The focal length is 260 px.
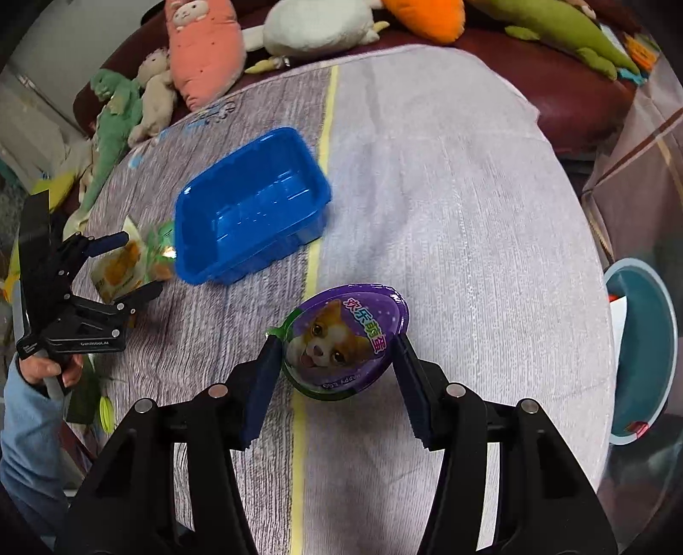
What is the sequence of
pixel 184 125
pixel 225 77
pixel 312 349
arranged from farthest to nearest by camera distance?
pixel 225 77, pixel 184 125, pixel 312 349

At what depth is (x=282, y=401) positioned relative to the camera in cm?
18.5

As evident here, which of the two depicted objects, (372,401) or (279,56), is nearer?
(372,401)

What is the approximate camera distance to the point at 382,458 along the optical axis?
153 mm

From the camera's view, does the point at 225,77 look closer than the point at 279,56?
No

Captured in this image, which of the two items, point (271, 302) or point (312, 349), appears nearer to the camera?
point (312, 349)

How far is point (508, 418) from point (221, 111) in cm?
54.1

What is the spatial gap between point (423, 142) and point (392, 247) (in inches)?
4.87

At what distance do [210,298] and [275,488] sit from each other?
18.8 cm

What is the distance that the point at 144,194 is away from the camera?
1.217ft

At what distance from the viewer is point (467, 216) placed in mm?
196

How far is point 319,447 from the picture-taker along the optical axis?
16.6 centimetres

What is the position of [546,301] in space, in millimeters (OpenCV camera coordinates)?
(158, 19, 157)

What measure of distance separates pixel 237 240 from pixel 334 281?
11.7 cm

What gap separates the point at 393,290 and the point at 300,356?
0.177ft

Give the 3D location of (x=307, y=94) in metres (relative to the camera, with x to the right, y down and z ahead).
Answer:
(-0.049, -0.271, 0.320)

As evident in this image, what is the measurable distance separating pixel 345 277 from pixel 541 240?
0.170 meters

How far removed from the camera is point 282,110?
0.321 meters

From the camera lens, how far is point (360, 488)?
14.8 centimetres

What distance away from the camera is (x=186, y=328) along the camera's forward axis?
23.6cm

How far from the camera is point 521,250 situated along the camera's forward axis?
0.174 meters

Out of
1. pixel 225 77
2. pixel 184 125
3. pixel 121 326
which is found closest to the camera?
pixel 121 326

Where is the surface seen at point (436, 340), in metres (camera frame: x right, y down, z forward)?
(0.067, 0.044, 0.173)
